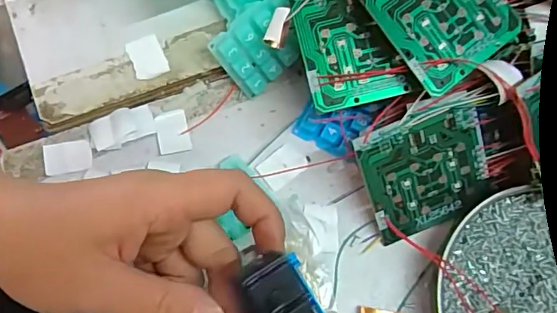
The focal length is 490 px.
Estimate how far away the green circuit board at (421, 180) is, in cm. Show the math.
Endpoints: (366, 191), (483, 142)
Actual size ~ 7.4 cm
Apparent size = sqrt((483 - 366)**2 + (191 - 142)**2) = 127 px
Distance = focal length * actual size / apparent size = 490 * 7.4 / 127 = 28.6 cm
